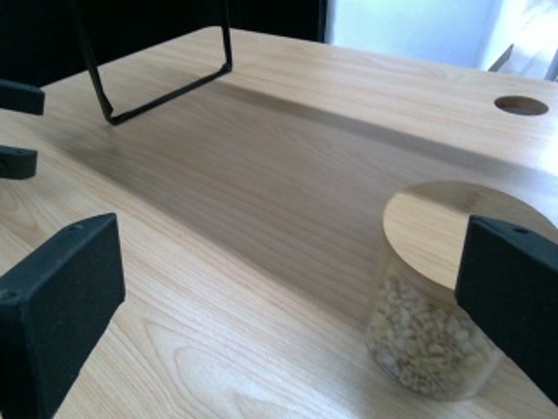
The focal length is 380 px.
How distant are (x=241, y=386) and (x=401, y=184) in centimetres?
20.7

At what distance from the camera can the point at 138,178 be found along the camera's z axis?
1.103 ft

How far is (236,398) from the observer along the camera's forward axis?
7.36 inches

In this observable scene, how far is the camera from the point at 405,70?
0.506 metres

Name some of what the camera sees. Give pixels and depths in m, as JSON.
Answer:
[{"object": "jar", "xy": [433, 295], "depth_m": 0.144}]

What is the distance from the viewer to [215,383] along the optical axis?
0.634 feet

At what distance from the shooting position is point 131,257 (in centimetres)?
26.2

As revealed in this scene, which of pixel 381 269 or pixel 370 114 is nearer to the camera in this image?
pixel 381 269

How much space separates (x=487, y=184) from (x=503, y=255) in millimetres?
263

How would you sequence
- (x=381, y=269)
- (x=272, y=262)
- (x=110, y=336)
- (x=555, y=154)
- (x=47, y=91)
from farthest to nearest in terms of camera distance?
(x=47, y=91) → (x=555, y=154) → (x=272, y=262) → (x=110, y=336) → (x=381, y=269)

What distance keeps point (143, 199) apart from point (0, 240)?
11.2 centimetres

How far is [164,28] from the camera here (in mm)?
1453

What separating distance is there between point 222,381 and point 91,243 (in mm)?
143

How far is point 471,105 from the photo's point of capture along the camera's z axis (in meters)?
0.423

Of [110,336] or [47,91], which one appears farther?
[47,91]

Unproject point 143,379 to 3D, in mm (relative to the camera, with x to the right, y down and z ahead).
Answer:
(-71, 89, 194)

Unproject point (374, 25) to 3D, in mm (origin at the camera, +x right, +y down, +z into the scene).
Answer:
(441, -859, 1791)

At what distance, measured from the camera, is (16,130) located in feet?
1.387
